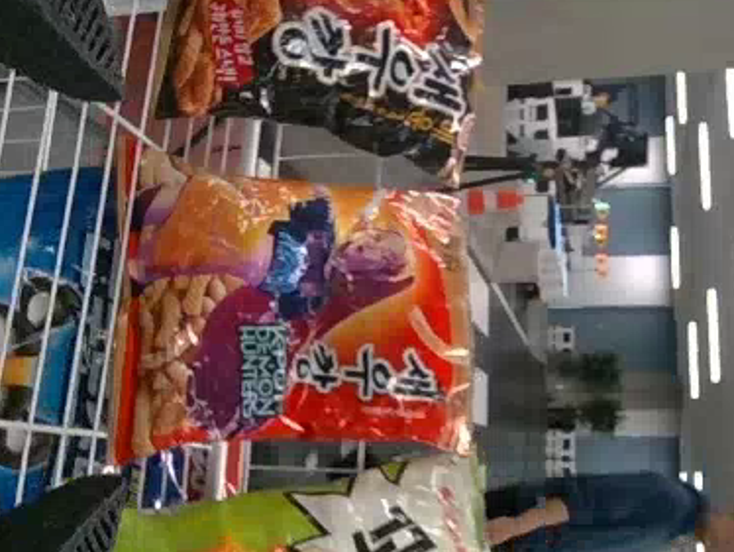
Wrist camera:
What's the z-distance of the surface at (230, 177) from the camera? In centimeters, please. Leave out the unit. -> 43.6
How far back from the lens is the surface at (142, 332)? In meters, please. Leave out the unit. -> 0.415
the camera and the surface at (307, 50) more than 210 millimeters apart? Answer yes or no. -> yes
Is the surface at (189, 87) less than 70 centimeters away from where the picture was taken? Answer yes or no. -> yes
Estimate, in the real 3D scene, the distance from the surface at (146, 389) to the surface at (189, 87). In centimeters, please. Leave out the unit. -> 17.0
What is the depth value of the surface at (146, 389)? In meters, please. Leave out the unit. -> 0.409
